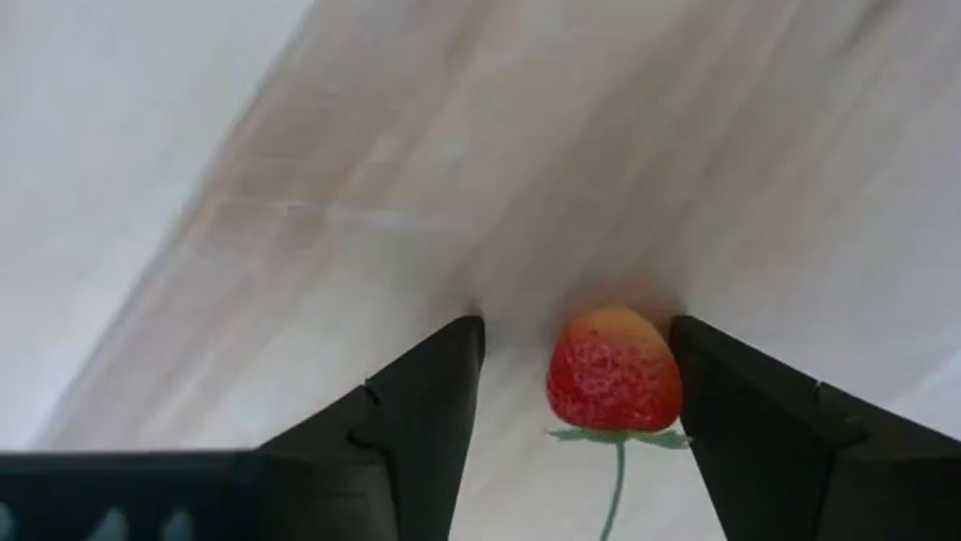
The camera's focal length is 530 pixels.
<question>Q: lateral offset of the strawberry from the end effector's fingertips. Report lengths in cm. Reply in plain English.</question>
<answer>0.6 centimeters right to line up with the strawberry.</answer>
